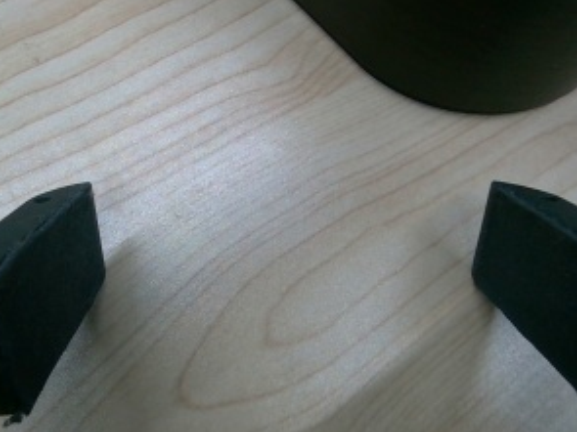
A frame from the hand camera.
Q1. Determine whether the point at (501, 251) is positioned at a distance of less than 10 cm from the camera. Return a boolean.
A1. True

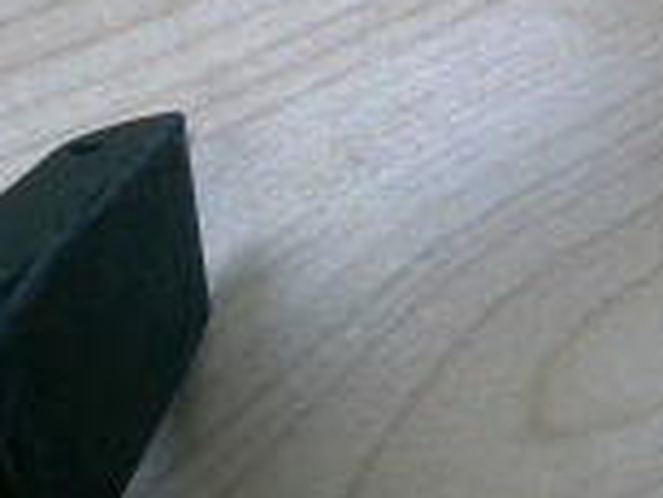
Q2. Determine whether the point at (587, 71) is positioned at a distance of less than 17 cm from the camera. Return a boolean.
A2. True

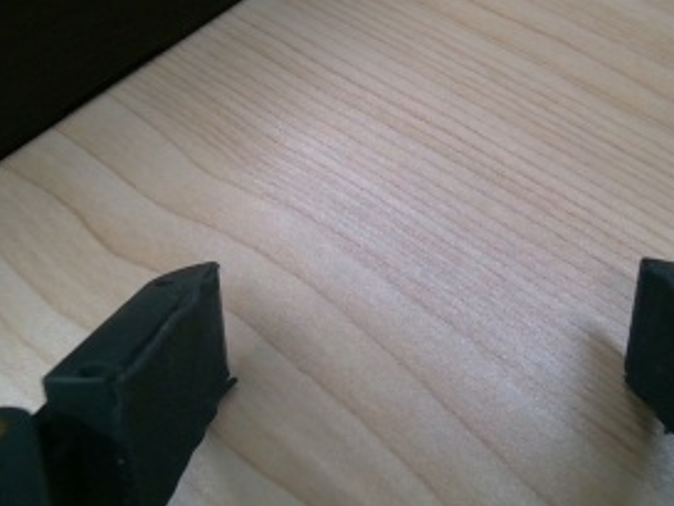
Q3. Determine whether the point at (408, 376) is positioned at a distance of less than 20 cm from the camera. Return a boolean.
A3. True

